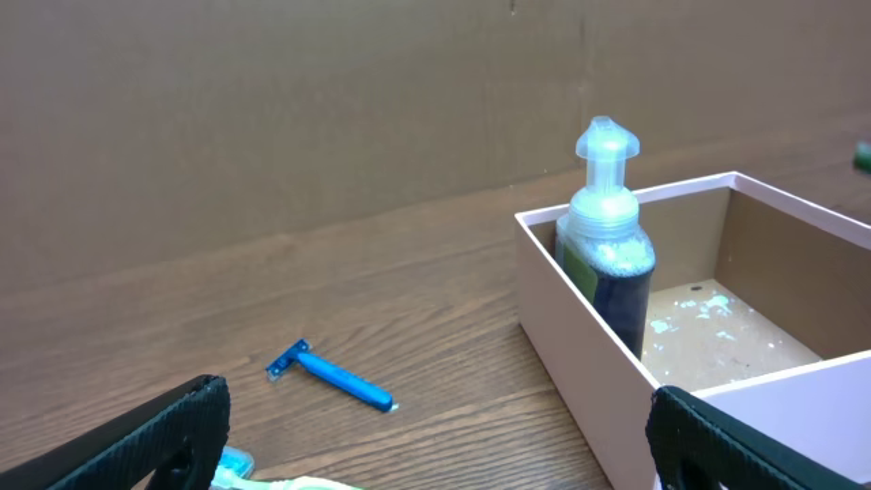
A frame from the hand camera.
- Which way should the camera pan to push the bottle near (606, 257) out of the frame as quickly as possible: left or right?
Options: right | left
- left
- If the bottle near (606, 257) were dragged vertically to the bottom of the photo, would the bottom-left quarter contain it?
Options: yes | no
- no
